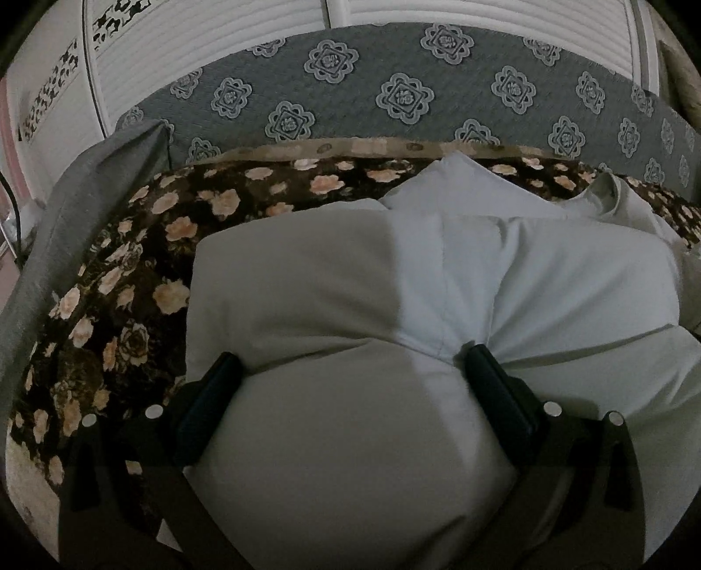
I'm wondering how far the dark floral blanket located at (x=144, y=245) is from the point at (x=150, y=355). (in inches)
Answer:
About 5.6 in
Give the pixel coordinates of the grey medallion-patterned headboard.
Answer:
(x=394, y=79)
